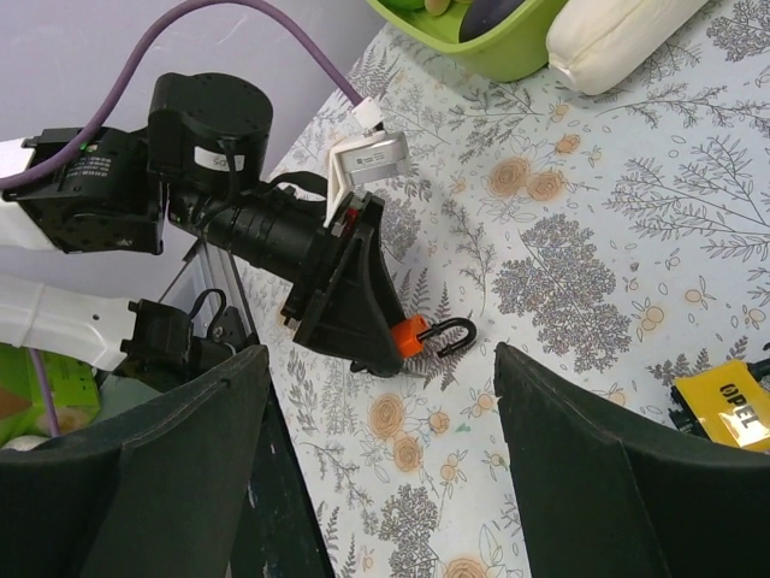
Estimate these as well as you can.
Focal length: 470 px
> Operator question: is the orange padlock at pixel (409,338) on the right of the gripper? Reply YES or NO.
YES
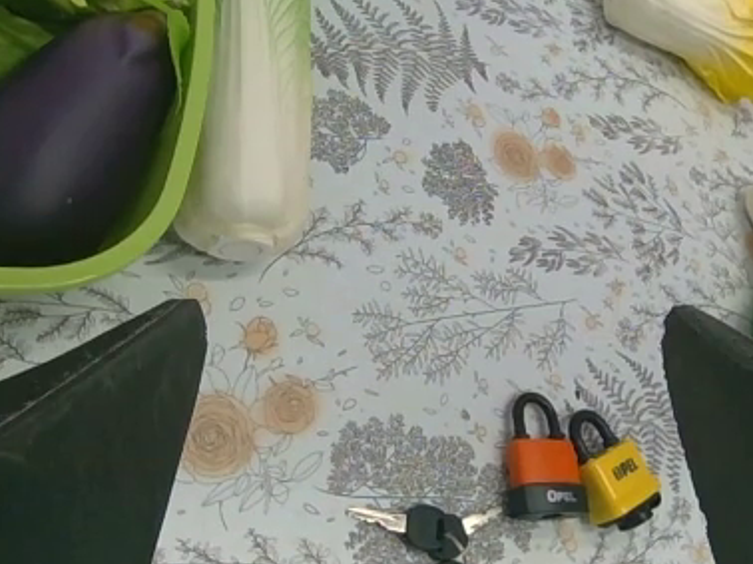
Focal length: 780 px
> Operator question: is the eggplant on the right of the gripper? Reply YES or NO.
NO
